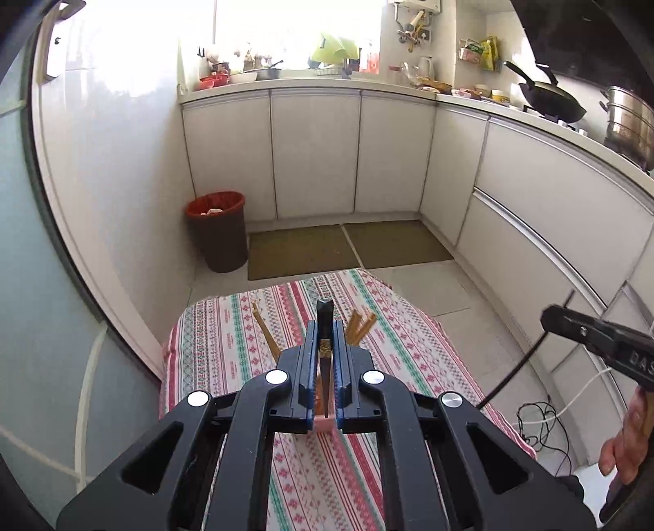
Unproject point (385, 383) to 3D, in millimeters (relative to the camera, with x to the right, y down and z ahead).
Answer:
(20, 40, 79)

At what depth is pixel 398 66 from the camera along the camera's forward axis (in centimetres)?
117.4

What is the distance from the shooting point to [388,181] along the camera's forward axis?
3.872 feet

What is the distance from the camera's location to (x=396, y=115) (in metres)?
0.97

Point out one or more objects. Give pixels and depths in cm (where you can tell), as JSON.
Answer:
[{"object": "pink utensil holder", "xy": [325, 423], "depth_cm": 29.9}, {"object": "black chopstick", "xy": [324, 326], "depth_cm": 11.8}, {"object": "black wok", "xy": [547, 103]}, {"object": "cluttered countertop", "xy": [311, 82], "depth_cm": 81.6}, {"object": "brown trash bin", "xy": [217, 230], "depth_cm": 88.5}]

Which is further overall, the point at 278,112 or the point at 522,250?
the point at 278,112

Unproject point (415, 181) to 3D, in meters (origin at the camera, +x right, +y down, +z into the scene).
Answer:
(0.457, -0.439, 1.199)

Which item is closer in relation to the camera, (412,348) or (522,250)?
(412,348)

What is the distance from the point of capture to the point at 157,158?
621 mm

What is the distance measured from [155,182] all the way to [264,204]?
571 mm

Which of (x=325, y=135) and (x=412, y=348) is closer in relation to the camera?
(x=412, y=348)

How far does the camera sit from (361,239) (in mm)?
1227

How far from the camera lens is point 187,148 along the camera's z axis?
34.74 inches

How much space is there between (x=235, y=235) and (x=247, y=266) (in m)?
0.16

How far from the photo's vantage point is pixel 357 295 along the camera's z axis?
57.4 centimetres

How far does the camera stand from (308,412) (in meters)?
0.07

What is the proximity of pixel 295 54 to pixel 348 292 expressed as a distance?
146.9cm

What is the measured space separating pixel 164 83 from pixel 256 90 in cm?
38.1
